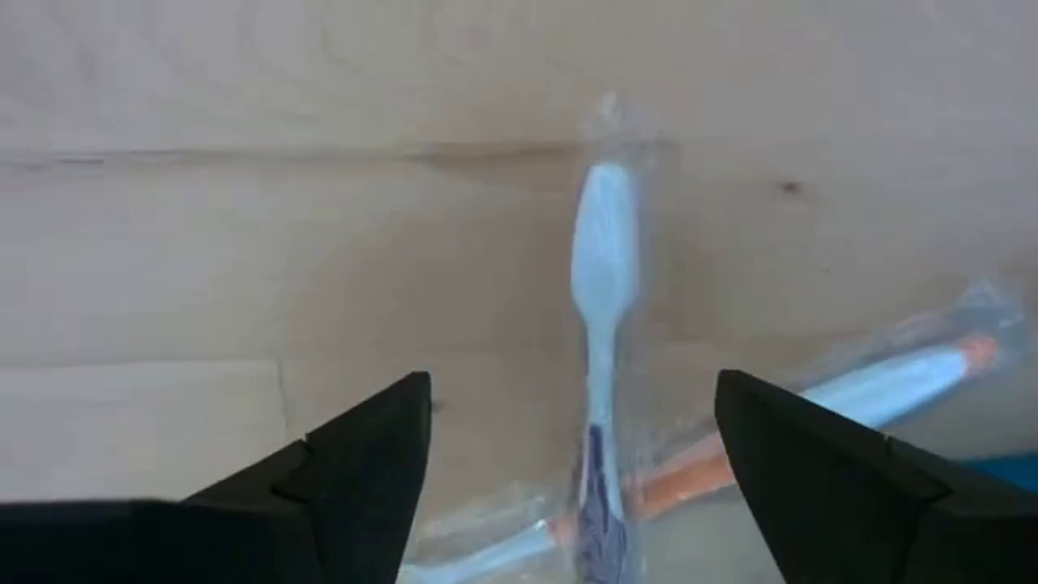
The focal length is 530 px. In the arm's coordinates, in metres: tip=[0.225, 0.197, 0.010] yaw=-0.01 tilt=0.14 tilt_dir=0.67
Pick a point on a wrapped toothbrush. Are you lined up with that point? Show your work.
Wrapped toothbrush: at (600, 309)
Going straight down, the gripper lands at: (560, 363)
Offset right in the picture: about 0.009 m
Offset up in the picture: about 0.013 m
Picture right, in the arm's axes = (cos(yaw), sin(yaw)) = (cos(-0.01), sin(-0.01)) = (1.000, -0.010)
Picture up, in the arm's axes = (-sin(yaw), cos(yaw)) = (0.010, 1.000)
Move = offset right * picture right + offset up * picture up = 0.009 * (1.000, -0.010) + 0.013 * (0.010, 1.000) = (0.009, 0.013) m
Goal = tip + move = (0.225, 0.197) + (0.009, 0.013) = (0.234, 0.210) m
Length of the move = sqrt(0.009^2 + 0.013^2) = 0.016 m
Lined up (within 0.02 m)? 0.016 < 0.02, so yes
